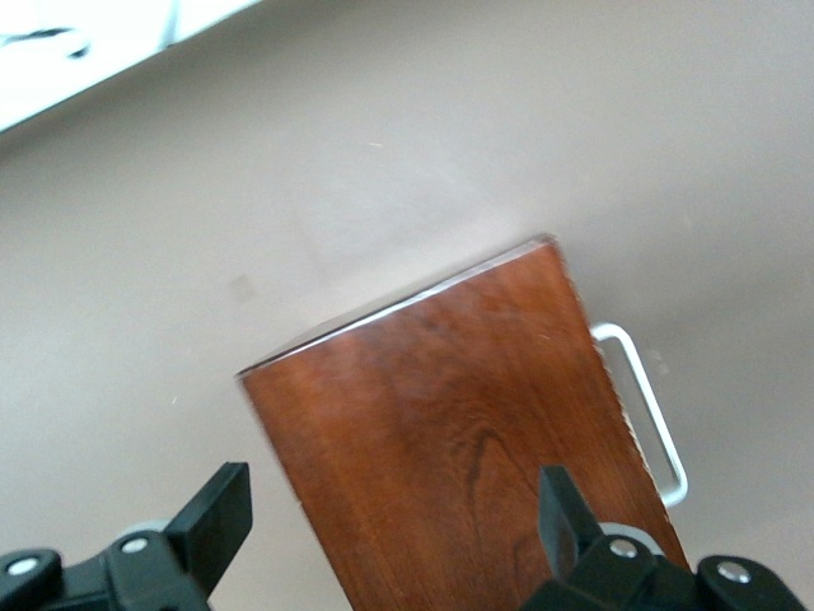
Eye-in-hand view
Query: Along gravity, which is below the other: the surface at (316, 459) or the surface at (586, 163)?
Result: The surface at (586, 163)
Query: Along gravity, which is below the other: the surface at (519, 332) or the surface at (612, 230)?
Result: The surface at (612, 230)
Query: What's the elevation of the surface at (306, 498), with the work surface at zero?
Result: 21.0cm
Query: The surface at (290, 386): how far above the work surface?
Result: 20.9cm
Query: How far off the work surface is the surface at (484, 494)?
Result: 20.9cm
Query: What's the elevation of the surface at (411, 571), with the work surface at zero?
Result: 20.9cm
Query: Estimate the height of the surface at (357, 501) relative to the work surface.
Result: 20.9cm
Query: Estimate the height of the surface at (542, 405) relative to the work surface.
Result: 20.8cm
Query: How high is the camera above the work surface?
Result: 56.5cm
